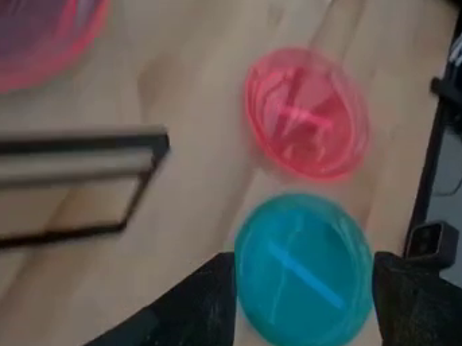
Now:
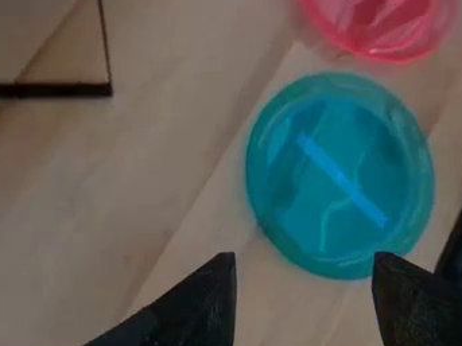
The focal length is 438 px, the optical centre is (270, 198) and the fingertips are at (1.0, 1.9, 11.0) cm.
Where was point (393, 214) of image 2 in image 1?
[347, 298]
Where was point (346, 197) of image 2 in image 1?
[312, 289]
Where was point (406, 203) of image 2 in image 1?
[355, 288]
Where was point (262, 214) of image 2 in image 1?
[250, 311]
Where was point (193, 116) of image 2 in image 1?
[187, 239]
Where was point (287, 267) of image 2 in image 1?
out of view
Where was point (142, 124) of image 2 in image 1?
[148, 250]
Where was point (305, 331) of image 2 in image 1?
out of view
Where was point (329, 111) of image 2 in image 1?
[290, 223]
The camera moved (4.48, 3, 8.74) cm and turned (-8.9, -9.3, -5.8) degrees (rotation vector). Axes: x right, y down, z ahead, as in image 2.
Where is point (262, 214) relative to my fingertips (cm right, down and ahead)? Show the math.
In image 1: (250, 311)
Lens distortion: small
With the camera's turn undone = (250, 311) rotated by (8.9, 9.3, 5.8) degrees = (313, 242)
Parallax in x = 313 - 262 = 51 px
Pixels from centre = 313 - 270 = 43 px
Depth = (focal length * move right - pixels from centre * move ahead) / parallax = (438 * 4.48 - 43 * 8.74) / 51 = (1962.24 - 375.82) / 51 = 1586.42 / 51 = 31.1 cm
Right of the camera = (x - centre x) * depth / focal length = (262 - 270) * 31.1 / 438 = -0.6 cm
Down from the camera = (y - centre y) * depth / focal length = (214 - 198) * 31.1 / 438 = 1.1 cm
From the fingertips = (right, down, depth) - fingertips = (-0.6, 1.1, 31.1) - (1.0, 1.9, 11.0) = (-1.6, -0.8, 20.1) cm
Would closing now pinch that exact spot? no
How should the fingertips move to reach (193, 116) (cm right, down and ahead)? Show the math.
In image 1: (187, 239)
Lens distortion: small
With the camera's turn undone = (187, 239) rotated by (8.9, 9.3, 5.8) degrees = (259, 166)
Parallax in x = 259 - 193 = 66 px
Pixels from centre = 259 - 270 = -11 px
Depth = (focal length * move right - pixels from centre * move ahead) / parallax = (438 * 4.48 - (-11) * 8.74) / 66 = (1962.24 - (-96.14)) / 66 = 2058.38 / 66 = 31.2 cm
Right of the camera = (x - centre x) * depth / focal length = (193 - 270) * 31.2 / 438 = -5.5 cm
Down from the camera = (y - centre y) * depth / focal length = (116 - 198) * 31.2 / 438 = -5.8 cm
From the fingertips = (right, down, depth) - fingertips = (-5.5, -5.8, 31.2) - (1.0, 1.9, 11.0) = (-6.5, -7.7, 20.2) cm
Would closing now pinch that exact spot? no
